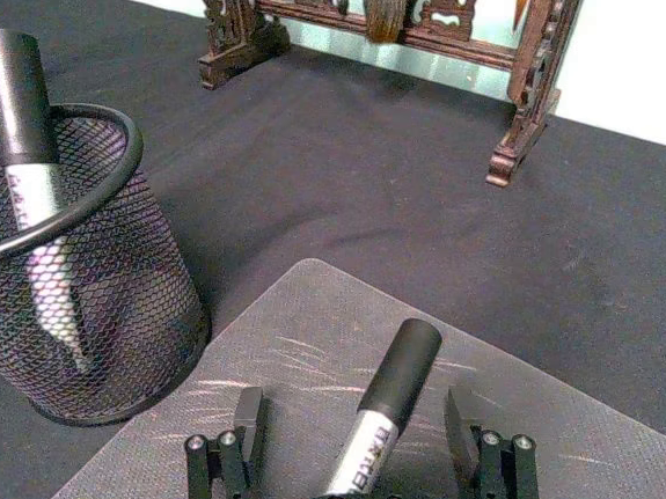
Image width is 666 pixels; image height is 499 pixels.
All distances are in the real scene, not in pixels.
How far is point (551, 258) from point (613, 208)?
0.061m

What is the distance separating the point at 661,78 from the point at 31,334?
35.8 cm

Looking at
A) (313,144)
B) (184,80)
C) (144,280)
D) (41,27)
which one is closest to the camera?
(144,280)

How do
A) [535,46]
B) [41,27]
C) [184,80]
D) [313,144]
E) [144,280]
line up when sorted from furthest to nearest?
[41,27], [184,80], [313,144], [535,46], [144,280]

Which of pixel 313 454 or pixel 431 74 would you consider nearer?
pixel 313 454

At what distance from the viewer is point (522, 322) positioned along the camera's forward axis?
0.208m

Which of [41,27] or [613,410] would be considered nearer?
[613,410]

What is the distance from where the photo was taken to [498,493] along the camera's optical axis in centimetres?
11.8

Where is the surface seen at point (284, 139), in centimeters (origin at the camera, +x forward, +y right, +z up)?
(32.7, -3.5, 7.9)

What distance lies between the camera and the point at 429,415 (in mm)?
178

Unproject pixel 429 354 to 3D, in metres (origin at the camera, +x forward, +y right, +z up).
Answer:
(0.180, 0.038, -0.042)

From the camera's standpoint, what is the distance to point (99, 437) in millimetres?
180

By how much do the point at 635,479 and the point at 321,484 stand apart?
4.39 inches

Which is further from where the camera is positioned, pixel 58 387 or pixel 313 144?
pixel 313 144

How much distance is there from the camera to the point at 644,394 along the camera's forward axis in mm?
181

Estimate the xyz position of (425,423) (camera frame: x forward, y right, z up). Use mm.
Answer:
(176, 36, -68)

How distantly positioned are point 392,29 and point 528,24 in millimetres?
83

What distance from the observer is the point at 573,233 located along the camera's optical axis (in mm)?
247

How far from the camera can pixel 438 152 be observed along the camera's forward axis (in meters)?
0.308

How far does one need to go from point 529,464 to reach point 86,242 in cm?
14.4

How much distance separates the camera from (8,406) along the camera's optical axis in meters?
0.190

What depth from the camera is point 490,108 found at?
0.345 m

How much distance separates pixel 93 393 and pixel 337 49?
0.362 metres
